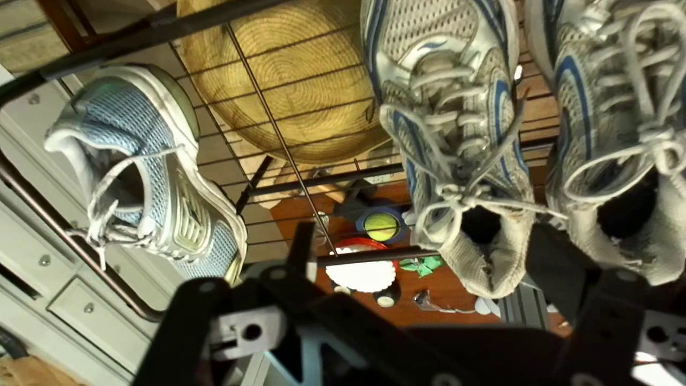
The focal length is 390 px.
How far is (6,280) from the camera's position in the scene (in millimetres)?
1285

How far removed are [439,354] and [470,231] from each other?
0.276 meters

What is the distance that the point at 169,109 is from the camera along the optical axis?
336 mm

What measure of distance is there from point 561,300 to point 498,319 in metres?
0.918

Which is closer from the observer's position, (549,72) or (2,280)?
(549,72)

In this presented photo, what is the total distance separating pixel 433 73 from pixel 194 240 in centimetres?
26.6

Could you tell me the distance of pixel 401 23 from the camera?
0.792 feet

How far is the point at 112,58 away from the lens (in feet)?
1.120

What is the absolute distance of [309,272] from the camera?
13.3cm

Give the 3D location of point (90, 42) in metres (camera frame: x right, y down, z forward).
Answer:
(-0.780, -0.467, 1.203)

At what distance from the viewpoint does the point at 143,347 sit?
1686 mm

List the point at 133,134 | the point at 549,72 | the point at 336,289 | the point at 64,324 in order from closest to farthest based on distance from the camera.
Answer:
the point at 549,72, the point at 133,134, the point at 336,289, the point at 64,324

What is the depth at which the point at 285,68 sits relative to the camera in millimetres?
396

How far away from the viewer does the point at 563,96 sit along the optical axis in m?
0.241

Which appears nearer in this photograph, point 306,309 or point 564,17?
point 306,309

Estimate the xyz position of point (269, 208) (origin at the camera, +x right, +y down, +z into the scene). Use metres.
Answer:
(-0.170, 0.031, 0.874)

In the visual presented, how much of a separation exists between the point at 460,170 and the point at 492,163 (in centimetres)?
2.0

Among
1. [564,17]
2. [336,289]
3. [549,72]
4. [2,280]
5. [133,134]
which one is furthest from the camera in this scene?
[2,280]

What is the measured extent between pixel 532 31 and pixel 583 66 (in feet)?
0.157

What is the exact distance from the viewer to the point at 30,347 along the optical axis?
1334mm

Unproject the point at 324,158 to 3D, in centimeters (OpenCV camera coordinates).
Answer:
(-3.0, -5.0, 53.7)

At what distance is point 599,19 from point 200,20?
10.80 inches

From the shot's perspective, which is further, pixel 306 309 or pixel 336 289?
pixel 336 289
